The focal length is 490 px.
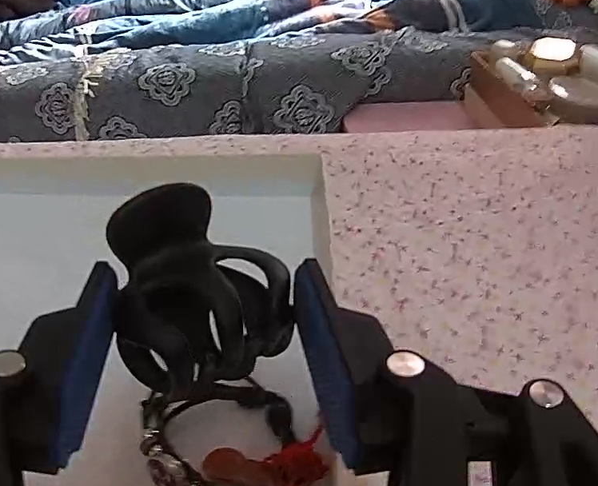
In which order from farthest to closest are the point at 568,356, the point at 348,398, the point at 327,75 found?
the point at 327,75
the point at 568,356
the point at 348,398

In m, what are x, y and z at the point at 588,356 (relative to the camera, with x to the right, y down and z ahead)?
(0.155, 0.067, 0.226)

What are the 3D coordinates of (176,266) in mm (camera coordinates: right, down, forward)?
(-29, 6, 115)

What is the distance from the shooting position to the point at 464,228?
313 mm

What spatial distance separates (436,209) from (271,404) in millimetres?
183

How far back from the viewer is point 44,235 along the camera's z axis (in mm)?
303

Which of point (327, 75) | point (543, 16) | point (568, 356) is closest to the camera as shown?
point (568, 356)

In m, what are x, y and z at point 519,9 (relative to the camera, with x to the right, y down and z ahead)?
(0.462, -0.428, 0.834)

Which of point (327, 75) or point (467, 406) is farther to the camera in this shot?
point (327, 75)

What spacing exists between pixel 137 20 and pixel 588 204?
4.381 ft

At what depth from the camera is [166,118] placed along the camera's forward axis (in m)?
0.665

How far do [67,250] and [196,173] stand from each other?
0.338 ft

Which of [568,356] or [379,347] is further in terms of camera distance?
[568,356]

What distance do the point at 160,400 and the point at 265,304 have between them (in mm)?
113

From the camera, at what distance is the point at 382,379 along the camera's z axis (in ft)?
0.264

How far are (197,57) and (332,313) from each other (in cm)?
66.7

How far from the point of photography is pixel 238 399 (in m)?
0.211

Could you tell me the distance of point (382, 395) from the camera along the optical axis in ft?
0.264

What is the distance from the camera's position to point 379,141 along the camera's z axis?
1.295 feet

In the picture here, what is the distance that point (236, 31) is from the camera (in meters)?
1.159

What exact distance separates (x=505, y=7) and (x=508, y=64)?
0.446 m

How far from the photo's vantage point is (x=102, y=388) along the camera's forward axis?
217 mm

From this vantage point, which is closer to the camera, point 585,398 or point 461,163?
point 585,398
